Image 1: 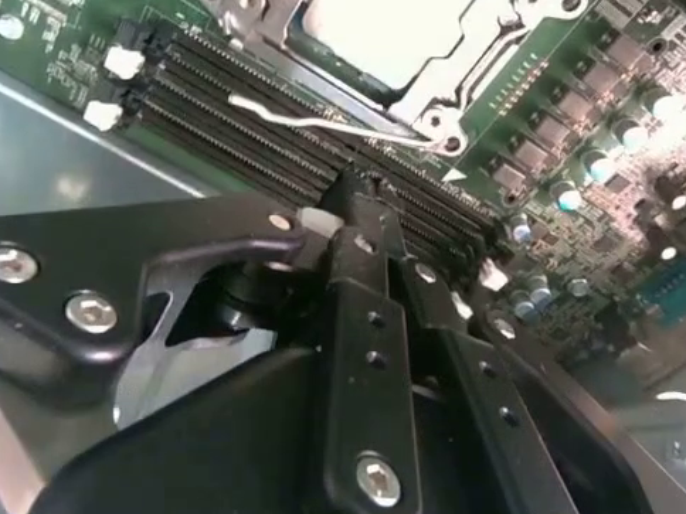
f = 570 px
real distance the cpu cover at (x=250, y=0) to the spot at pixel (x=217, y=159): 2.3 in
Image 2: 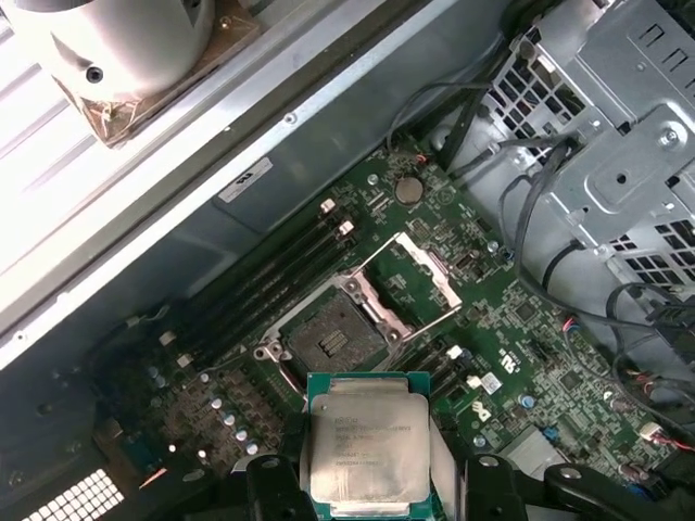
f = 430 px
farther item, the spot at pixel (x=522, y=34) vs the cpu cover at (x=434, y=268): The cpu cover at (x=434, y=268)
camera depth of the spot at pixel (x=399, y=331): 12.0 in
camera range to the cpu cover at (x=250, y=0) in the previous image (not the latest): 6.5 in
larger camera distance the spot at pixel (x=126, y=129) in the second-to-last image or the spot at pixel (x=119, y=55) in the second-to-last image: The spot at pixel (x=126, y=129) in the second-to-last image
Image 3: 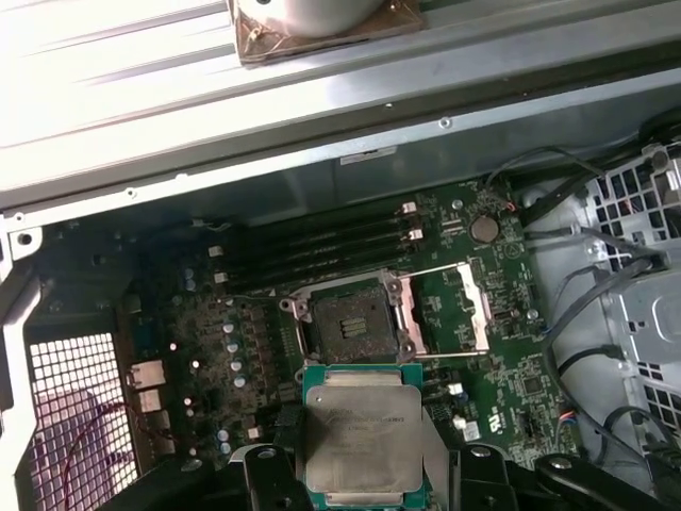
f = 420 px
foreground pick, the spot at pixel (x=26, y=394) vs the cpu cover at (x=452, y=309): The spot at pixel (x=26, y=394)
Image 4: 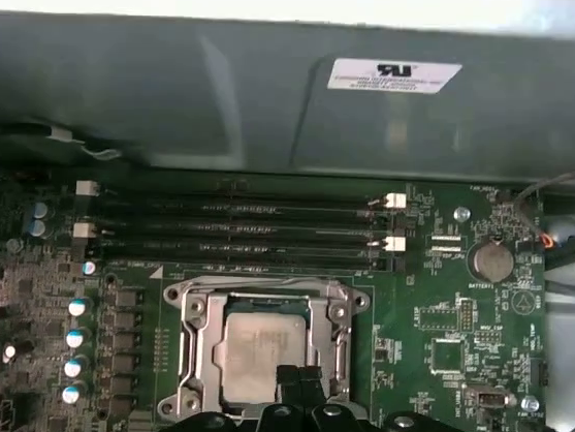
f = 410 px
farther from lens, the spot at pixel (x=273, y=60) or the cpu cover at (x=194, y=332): The cpu cover at (x=194, y=332)
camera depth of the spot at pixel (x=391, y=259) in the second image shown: 12.5 in
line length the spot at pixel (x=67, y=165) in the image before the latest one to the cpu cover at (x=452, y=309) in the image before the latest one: 13.5 in
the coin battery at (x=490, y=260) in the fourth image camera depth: 8.2 in
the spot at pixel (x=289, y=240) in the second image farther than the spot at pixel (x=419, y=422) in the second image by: 6.5 in
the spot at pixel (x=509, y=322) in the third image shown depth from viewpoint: 12.5 in
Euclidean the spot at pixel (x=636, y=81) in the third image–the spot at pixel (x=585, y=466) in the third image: 6.3 in
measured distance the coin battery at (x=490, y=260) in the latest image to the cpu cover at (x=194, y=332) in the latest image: 6.0 in
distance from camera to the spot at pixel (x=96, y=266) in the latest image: 7.9 in
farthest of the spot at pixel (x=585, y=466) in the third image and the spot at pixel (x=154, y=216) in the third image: The spot at pixel (x=154, y=216) in the third image
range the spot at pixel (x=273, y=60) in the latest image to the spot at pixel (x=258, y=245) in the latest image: 4.7 in
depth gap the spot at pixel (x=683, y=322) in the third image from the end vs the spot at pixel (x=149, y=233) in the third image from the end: 2.6 in
